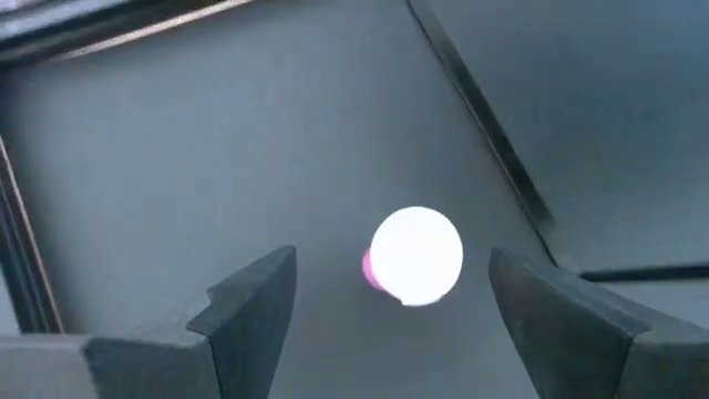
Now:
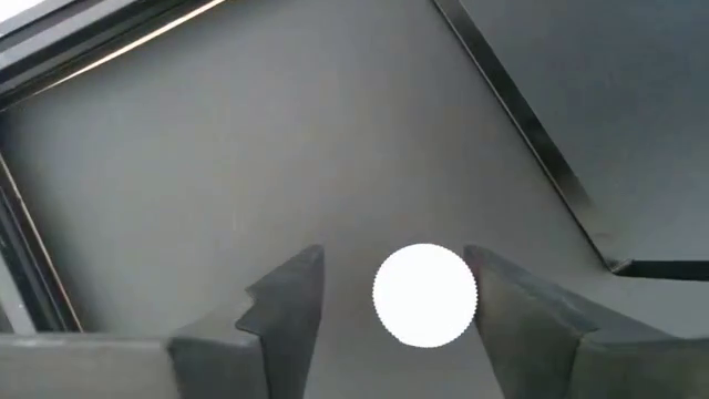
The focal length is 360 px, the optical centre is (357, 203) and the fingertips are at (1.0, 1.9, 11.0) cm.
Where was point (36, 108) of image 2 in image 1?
[40, 81]
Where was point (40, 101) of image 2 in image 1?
[45, 75]
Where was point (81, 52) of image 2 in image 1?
[92, 32]
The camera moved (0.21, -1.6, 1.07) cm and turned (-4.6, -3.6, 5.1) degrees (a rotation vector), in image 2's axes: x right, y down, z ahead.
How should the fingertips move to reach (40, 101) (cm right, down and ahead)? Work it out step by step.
Match in image 1: (45, 75)
Lens distortion: small
Corrected for the turn = (45, 75) rotated by (4.6, 3.6, -5.1) degrees = (64, 76)
Parallax in y = 76 - 101 = -25 px
Pixels from centre = 76 - 203 = -127 px
Depth = (focal length · move down - pixels from centre · move ahead) / parallax = (360 · (-1.6) - (-127) · 1.07) / (-25) = (-576 - (-135.89)) / (-25) = -440.11 / (-25) = 17.6 cm
Right of the camera ≈ -15.7 cm
Down from the camera ≈ -5.1 cm
From the fingertips = (right, down, depth) - fingertips = (-15.7, -5.1, 17.6) - (1.0, 1.9, 11.0) = (-16.7, -7.0, 6.6) cm
Would closing now pinch that exact spot? no
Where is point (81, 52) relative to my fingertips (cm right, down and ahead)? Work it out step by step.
Match in image 1: (92, 32)
Lens distortion: small
Corrected for the turn = (92, 32) rotated by (4.6, 3.6, -5.1) degrees = (101, 27)
Parallax in y = 27 - 52 = -25 px
Pixels from centre = 27 - 203 = -176 px
Depth = (focal length · move down - pixels from centre · move ahead) / parallax = (360 · (-1.6) - (-176) · 1.07) / (-25) = (-576 - (-188.32)) / (-25) = -387.68 / (-25) = 15.5 cm
Right of the camera ≈ -12.1 cm
Down from the camera ≈ -6.6 cm
From the fingertips = (right, down, depth) - fingertips = (-12.1, -6.6, 15.5) - (1.0, 1.9, 11.0) = (-13.1, -8.5, 4.5) cm
Would closing now pinch that exact spot? no
